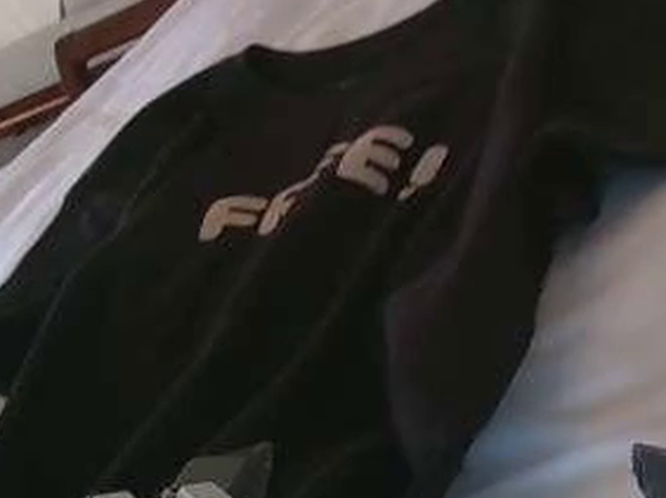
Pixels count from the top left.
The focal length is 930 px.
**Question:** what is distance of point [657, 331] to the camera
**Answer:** 11.5 in.

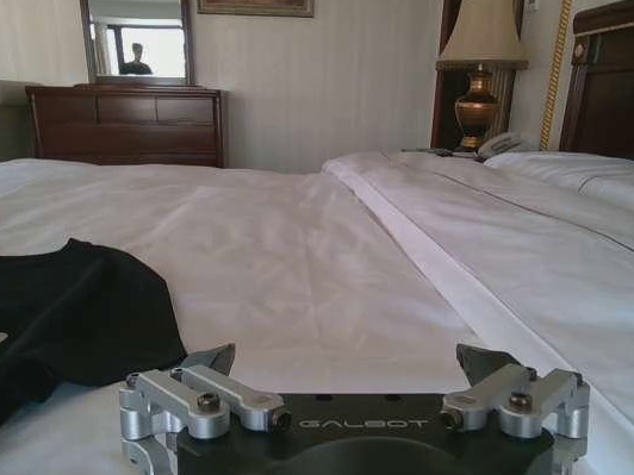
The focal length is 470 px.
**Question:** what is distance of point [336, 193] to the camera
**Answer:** 44.4 in.

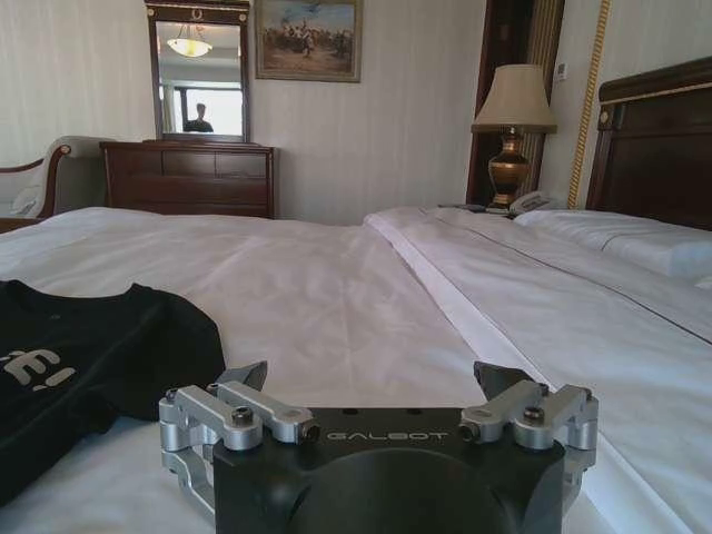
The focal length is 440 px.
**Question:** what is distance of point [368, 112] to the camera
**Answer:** 131.4 in.

